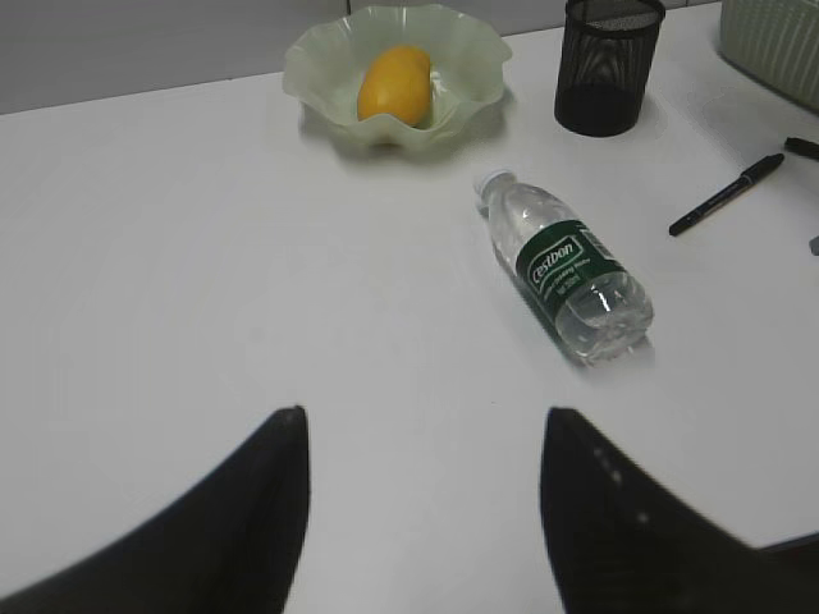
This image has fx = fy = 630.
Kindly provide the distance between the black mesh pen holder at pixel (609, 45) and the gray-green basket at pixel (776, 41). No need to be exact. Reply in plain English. Straight-line distance, the black mesh pen holder at pixel (609, 45) to the gray-green basket at pixel (776, 41): 18 cm.
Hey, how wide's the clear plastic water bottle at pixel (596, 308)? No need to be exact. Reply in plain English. The width of the clear plastic water bottle at pixel (596, 308) is 5 cm.
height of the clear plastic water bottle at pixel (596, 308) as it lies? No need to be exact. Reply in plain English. As it sits, the clear plastic water bottle at pixel (596, 308) is 5 cm tall.
